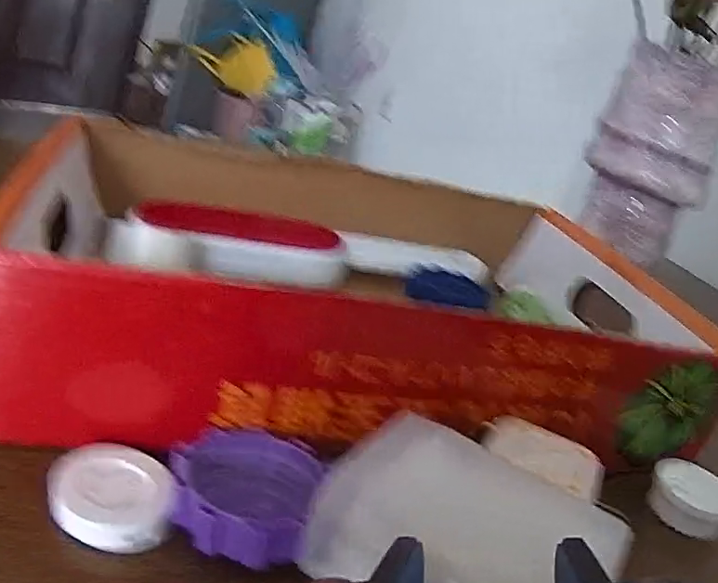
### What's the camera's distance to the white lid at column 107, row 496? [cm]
The white lid at column 107, row 496 sits about 19.8 centimeters away.

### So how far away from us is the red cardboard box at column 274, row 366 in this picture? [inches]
9.0 inches or so.

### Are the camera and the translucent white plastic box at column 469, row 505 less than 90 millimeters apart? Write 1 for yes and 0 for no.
0

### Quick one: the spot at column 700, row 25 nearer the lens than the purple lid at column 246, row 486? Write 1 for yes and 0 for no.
0

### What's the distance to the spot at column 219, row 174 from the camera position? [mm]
About 424 millimeters from the camera.

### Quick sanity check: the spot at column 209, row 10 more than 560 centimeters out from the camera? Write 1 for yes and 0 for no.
0

